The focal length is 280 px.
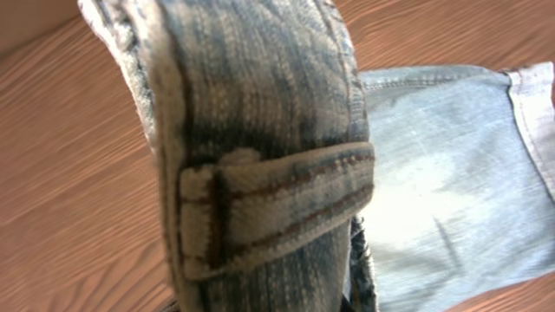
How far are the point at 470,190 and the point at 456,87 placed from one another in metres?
0.106

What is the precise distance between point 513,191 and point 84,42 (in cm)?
47.7

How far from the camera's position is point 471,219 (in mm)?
280

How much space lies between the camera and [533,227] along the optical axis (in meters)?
0.278

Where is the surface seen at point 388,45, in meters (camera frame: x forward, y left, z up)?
(0.295, -0.115, 0.117)

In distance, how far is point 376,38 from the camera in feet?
0.969

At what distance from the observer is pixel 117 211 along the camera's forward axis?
29.1 centimetres

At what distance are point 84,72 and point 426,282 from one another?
418mm

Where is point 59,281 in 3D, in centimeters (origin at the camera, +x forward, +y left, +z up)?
(28.7, 22.6, -12.8)

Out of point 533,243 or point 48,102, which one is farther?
point 48,102

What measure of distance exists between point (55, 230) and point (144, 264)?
10.2 cm

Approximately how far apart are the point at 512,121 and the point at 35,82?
0.506 m

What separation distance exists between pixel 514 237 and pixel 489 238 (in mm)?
25

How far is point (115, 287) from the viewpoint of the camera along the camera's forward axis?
28.6 centimetres

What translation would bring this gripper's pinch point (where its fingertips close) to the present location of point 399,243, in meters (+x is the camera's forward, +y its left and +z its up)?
(0.186, -0.122, -0.054)

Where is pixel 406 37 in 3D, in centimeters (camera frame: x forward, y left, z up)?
(29.5, -13.4, 12.6)

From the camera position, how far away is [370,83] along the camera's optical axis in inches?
11.57

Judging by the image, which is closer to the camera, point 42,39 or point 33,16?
point 33,16

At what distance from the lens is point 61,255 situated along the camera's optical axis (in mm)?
289

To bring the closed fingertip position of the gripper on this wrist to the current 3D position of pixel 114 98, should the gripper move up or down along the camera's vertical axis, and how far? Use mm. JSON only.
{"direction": "up", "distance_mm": 96}

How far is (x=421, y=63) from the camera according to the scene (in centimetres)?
29.3

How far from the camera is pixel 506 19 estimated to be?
0.293 meters

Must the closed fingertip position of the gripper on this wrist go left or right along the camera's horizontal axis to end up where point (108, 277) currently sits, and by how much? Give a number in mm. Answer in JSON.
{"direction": "left", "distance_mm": 174}

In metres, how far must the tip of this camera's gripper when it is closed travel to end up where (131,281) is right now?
0.260
